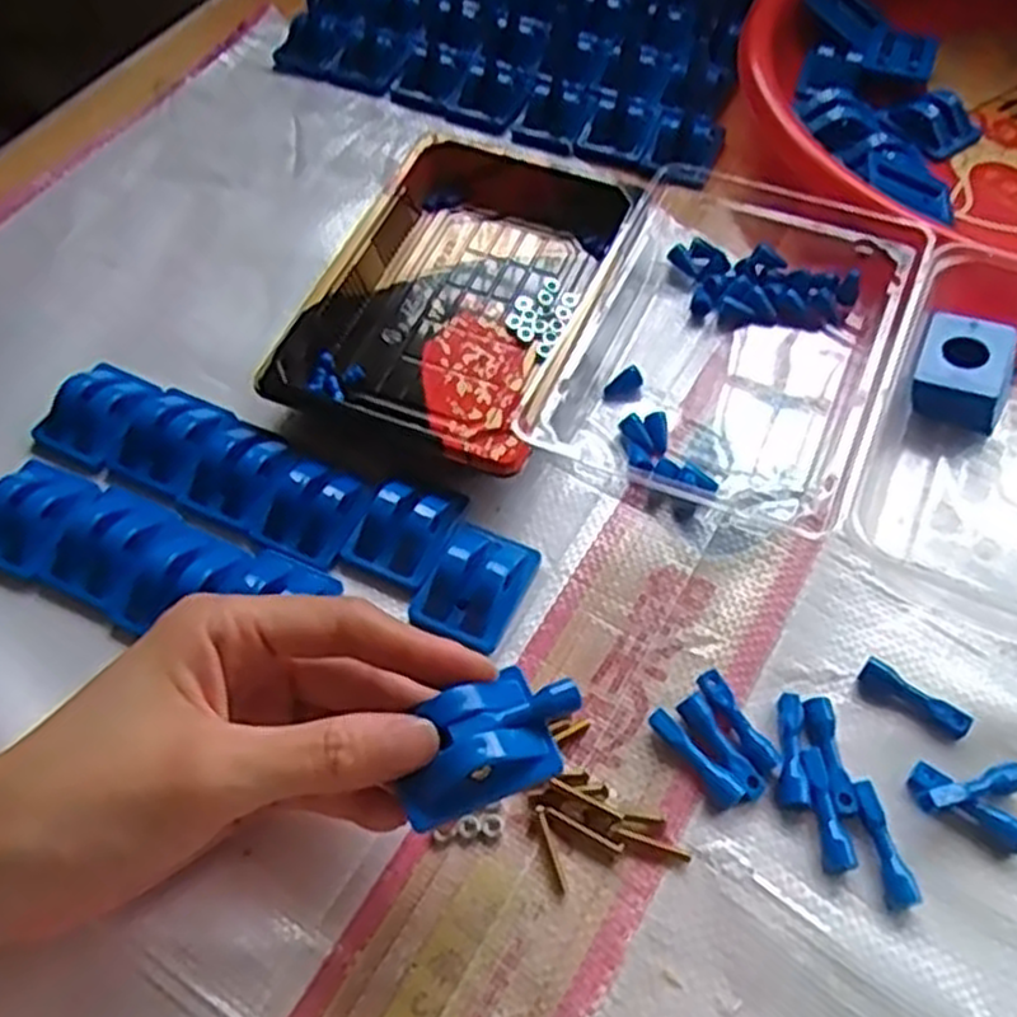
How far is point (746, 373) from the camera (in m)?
0.377
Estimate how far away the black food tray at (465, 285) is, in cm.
39.7
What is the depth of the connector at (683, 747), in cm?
30.3
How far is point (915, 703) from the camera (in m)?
0.310
